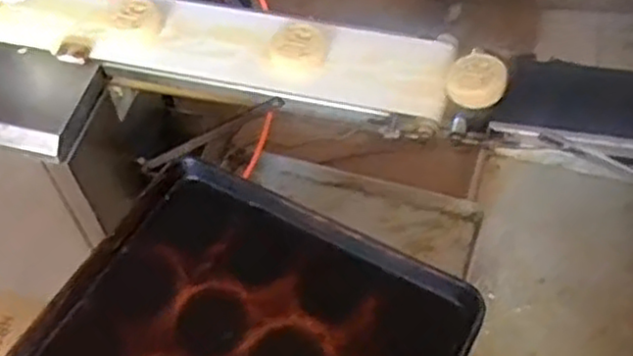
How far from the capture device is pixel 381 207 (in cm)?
163.2

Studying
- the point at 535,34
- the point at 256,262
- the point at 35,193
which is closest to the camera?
the point at 256,262

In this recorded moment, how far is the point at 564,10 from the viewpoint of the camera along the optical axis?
1.914m

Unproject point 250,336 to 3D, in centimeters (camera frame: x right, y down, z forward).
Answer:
(-7.0, 16.9, 75.5)

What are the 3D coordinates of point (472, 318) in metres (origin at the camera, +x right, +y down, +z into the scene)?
(0.159, 0.143, 0.729)

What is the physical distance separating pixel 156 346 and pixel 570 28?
5.138ft

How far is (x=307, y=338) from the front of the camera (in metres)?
0.741

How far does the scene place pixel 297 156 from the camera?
1676 millimetres

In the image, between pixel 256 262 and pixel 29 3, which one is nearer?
pixel 256 262

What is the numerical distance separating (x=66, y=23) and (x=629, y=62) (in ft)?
5.020

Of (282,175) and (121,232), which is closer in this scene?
(121,232)

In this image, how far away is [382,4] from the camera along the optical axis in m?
2.376

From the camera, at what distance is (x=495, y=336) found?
1.434 m

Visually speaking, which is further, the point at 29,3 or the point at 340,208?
the point at 340,208

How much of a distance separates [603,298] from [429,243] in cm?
36.3

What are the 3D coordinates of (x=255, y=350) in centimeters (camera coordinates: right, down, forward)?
(-6.5, 18.2, 75.0)

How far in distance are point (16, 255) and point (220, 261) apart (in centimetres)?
66.4

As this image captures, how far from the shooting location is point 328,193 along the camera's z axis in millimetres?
1657

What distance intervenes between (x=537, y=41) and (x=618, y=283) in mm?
768

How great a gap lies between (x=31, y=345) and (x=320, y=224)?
1.094 ft

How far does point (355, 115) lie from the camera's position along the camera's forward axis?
91.7 centimetres

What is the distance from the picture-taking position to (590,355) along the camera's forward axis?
141.8 centimetres

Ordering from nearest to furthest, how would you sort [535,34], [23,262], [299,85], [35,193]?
[299,85] → [35,193] → [23,262] → [535,34]
